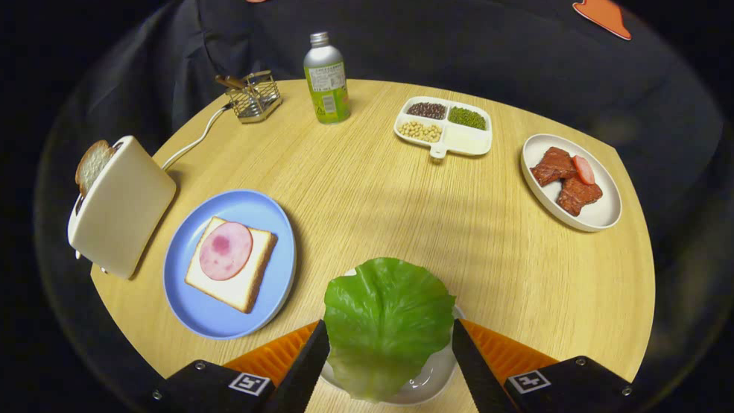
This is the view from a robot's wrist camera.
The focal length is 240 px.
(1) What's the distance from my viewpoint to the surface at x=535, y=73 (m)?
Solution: 0.361
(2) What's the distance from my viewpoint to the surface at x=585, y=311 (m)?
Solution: 0.181
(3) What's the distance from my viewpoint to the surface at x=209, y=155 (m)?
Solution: 0.422
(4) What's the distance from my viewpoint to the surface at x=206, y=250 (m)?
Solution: 0.253
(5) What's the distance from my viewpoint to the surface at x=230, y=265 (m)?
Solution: 0.242
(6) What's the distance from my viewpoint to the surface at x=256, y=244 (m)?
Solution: 0.258
